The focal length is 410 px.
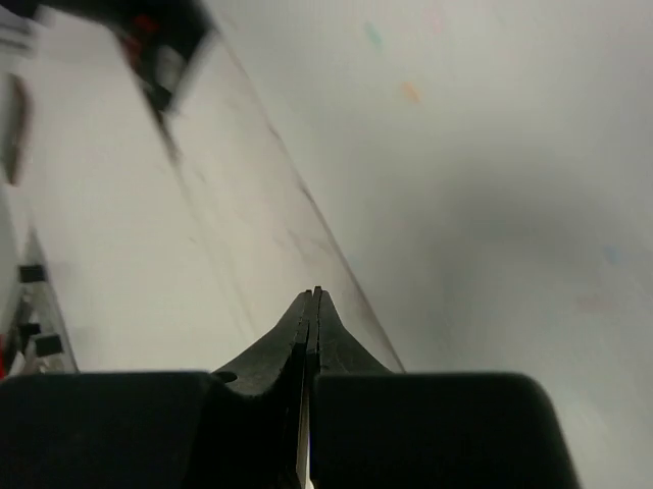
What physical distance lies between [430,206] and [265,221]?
10.5 centimetres

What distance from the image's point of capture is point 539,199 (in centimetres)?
13.9

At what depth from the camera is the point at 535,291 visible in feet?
0.467

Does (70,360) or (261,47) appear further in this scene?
(70,360)

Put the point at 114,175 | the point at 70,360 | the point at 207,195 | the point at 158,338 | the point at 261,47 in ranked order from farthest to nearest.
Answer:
the point at 70,360 > the point at 114,175 > the point at 158,338 > the point at 207,195 > the point at 261,47

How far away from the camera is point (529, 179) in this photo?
0.464 feet

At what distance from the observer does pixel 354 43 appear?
0.188 metres

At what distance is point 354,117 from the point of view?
191mm

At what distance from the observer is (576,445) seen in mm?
136

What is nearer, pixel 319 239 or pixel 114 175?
pixel 319 239

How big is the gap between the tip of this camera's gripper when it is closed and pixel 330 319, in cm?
3.9

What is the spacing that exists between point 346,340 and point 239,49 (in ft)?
0.714

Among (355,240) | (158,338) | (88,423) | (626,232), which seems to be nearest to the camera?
(88,423)

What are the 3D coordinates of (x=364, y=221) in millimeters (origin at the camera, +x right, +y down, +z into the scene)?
(17, -12, 191)

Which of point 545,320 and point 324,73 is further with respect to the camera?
point 324,73

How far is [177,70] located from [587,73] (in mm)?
262

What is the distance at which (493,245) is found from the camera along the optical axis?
15.1cm

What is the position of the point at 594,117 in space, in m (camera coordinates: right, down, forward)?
(0.085, -0.041, 0.127)

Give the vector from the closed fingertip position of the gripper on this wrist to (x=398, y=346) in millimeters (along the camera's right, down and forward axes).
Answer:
(37, 26, 34)

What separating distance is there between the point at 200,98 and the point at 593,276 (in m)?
0.254

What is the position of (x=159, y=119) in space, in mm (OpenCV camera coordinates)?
(-134, -102, 319)

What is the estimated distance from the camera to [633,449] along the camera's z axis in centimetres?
12.6

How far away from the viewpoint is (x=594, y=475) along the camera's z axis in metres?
0.134

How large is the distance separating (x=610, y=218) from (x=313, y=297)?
98 mm

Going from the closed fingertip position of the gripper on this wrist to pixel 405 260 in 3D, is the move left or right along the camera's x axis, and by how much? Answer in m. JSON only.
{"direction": "right", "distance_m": 0.039}

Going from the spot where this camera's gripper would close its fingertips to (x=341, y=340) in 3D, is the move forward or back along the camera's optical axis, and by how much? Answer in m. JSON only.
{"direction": "back", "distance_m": 0.054}

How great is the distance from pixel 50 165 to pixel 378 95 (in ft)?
1.745
